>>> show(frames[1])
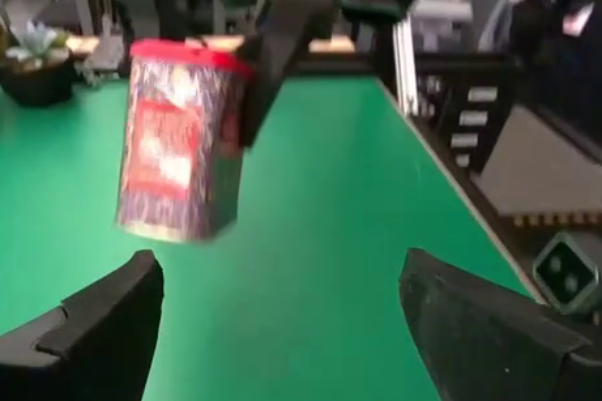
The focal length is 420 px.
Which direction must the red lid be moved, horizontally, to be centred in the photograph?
right

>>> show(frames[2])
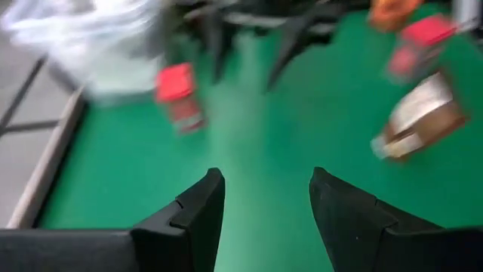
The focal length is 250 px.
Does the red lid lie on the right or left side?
right

